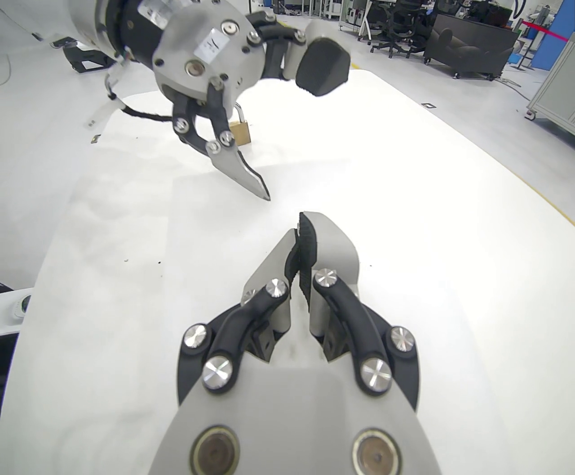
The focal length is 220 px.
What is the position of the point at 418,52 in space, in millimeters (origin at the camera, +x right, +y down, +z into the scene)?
(2332, -3093, 3675)

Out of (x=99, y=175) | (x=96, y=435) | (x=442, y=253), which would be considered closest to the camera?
(x=96, y=435)

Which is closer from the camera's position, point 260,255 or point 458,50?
point 260,255

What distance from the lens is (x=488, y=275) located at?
7.46 inches

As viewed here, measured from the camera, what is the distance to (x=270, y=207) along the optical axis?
245mm

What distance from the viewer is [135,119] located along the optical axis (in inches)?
15.97

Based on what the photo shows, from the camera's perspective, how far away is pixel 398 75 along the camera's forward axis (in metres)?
2.856

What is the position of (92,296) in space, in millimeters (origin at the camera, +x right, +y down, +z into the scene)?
(-174, 63, 178)

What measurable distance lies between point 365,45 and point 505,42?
229.7 centimetres

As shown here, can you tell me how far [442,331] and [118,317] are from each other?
25.8 cm

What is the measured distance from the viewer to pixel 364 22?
144.81 inches

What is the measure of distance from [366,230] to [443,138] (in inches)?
10.39

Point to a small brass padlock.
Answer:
(238, 132)

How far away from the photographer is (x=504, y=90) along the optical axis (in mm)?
2700

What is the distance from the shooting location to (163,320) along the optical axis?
0.165m

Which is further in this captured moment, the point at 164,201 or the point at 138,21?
the point at 164,201

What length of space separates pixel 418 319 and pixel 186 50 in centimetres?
25.0

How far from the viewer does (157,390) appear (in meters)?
0.135
